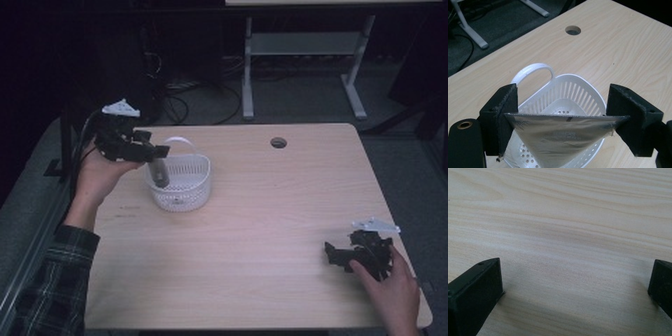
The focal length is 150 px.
> Less than 20 cm from the camera: is that where the surface at <647, 42> is?
A. Yes
B. No
B
> Which sits further from the lens, the surface at <596, 35> or the basket located at <578, 92>?
A. the basket located at <578, 92>
B. the surface at <596, 35>
B
> Camera-to-surface at <481, 14> range?
A. 70 cm
B. 222 cm
C. 103 cm
D. 151 cm
D
> Roughly how far is the basket located at <578, 92> from the surface at <596, 35> in the actual scene?
A. 27 cm
B. 38 cm
C. 19 cm
D. 53 cm
A
> which one is more distant the surface at <523, 149> or the surface at <570, 123>
A. the surface at <570, 123>
B. the surface at <523, 149>
B
> Which of these is closer to the viewer: the surface at <455, 35> or the surface at <529, 8>?
A. the surface at <455, 35>
B. the surface at <529, 8>
A
